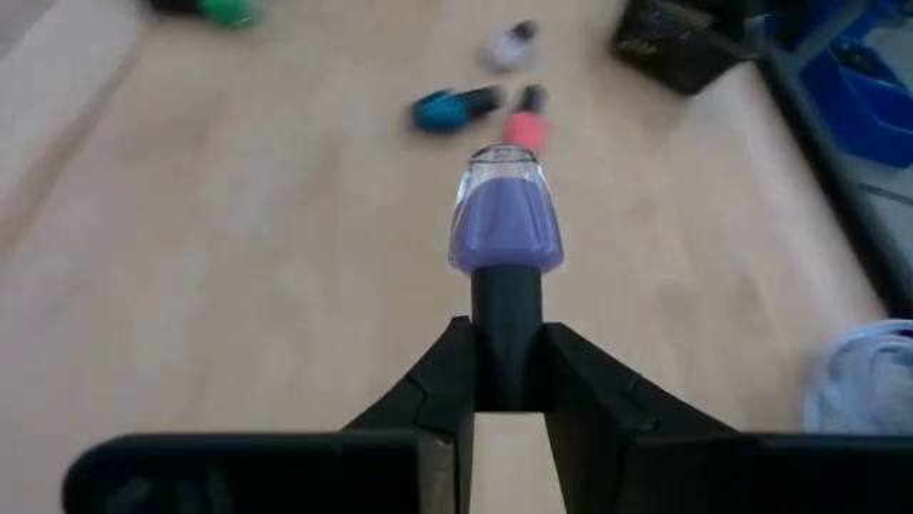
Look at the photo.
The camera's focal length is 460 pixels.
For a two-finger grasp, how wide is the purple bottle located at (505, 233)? approx. 0.023 m
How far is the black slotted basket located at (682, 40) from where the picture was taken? approx. 0.354 m
